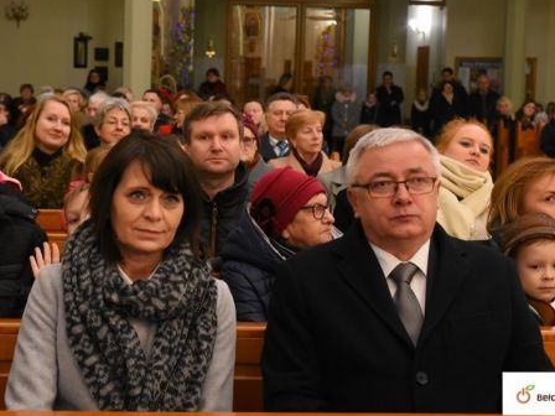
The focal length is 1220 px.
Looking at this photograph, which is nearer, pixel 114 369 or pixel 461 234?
pixel 114 369

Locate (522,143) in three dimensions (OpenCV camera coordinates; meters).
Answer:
(3.61, -0.96, 18.08)

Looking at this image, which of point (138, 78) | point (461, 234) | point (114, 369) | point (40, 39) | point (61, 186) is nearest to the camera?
point (114, 369)

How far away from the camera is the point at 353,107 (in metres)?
22.4

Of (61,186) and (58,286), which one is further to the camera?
(61,186)

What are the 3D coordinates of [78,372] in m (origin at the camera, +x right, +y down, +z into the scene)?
(-0.47, 0.38, 2.84)

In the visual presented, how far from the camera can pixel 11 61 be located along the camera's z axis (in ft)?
71.0

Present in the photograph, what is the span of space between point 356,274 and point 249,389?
64 centimetres

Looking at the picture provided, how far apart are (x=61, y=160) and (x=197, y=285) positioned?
4.12m

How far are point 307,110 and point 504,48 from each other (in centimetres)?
1610

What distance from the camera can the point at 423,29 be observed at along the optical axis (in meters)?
25.4

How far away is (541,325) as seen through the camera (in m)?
3.99

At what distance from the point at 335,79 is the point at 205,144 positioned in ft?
67.2

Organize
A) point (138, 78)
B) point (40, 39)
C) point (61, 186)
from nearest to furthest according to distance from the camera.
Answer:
point (61, 186) < point (138, 78) < point (40, 39)

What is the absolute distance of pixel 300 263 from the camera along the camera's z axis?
2.98 m

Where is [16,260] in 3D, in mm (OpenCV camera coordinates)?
(-834, 169, 3877)

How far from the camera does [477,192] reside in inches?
201

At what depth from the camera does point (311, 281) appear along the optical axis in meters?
2.94

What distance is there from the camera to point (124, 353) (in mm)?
2795

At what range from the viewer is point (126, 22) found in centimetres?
1726

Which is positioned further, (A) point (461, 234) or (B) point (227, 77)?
(B) point (227, 77)

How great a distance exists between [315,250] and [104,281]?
533 mm

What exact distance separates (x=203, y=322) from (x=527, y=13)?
2121 centimetres
